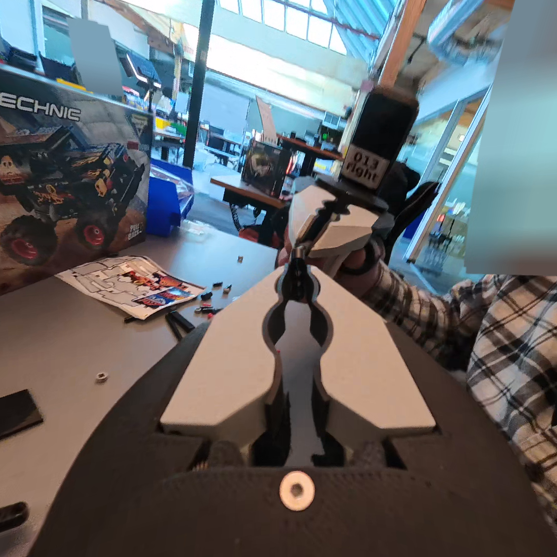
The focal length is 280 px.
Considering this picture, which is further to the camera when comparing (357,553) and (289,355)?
(289,355)

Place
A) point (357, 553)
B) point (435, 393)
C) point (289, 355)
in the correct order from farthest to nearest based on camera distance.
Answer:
point (289, 355) > point (435, 393) > point (357, 553)

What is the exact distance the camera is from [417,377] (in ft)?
0.23

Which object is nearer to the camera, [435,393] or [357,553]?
[357,553]

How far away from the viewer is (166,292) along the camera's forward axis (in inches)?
14.51

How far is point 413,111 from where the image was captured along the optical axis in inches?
8.74

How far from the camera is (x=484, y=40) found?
3.58m

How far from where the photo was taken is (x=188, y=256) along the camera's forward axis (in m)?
0.49

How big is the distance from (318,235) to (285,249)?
0.09 meters

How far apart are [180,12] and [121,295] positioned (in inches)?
274.82

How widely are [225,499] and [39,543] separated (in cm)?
3.1

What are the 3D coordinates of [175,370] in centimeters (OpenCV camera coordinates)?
(-2.8, 2.6, 7.8)

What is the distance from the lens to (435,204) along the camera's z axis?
158.41 inches

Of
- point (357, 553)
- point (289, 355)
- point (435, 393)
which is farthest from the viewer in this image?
point (289, 355)

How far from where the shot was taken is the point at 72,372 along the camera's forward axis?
0.761 ft

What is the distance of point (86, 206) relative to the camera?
358mm

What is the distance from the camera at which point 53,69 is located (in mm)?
3019

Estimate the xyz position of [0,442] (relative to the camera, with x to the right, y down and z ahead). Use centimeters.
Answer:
(-16.8, 10.1, 17.6)

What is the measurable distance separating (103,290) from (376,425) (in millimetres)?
361

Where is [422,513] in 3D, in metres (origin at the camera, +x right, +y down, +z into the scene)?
(0.024, 0.039, 0.042)

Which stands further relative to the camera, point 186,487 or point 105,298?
point 105,298

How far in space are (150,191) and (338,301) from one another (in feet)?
1.57

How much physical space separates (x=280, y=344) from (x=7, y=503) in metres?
0.24
